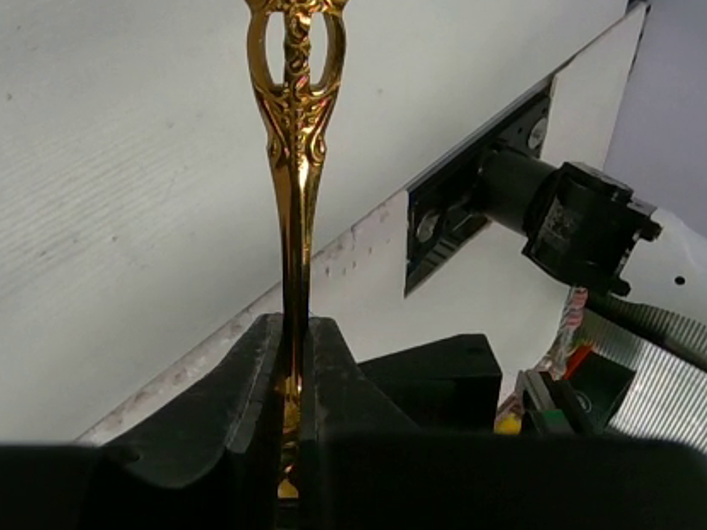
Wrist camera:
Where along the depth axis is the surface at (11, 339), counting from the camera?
Around 11.4 inches.
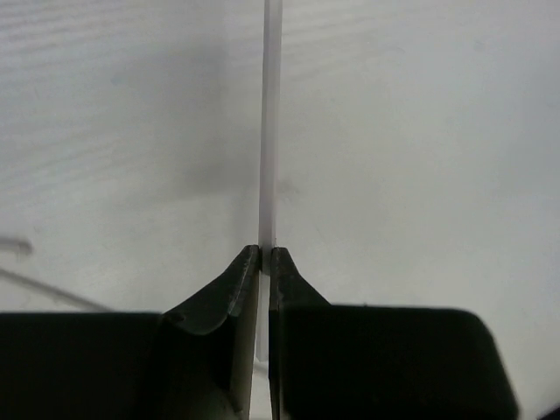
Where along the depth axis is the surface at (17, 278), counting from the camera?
Around 6.0 inches.
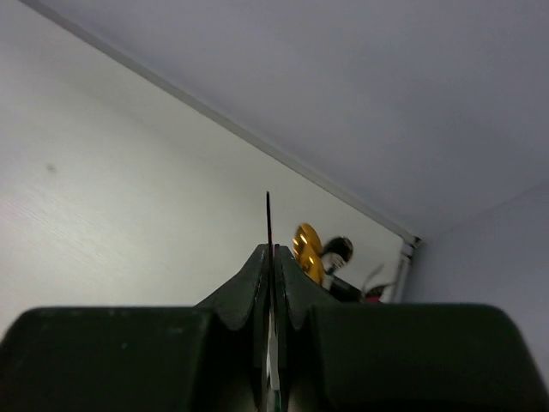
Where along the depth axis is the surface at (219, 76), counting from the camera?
Around 25.0 inches.
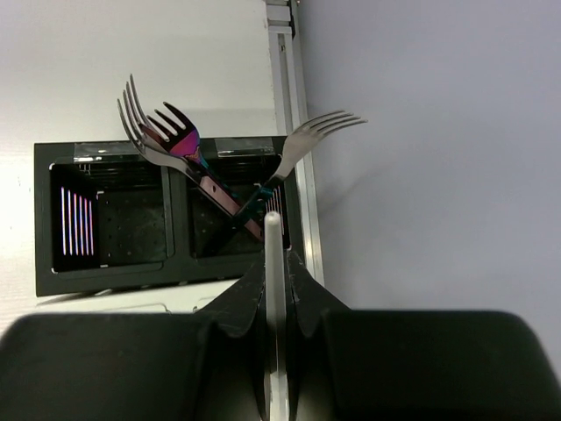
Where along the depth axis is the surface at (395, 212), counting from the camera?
Around 11.6 inches.
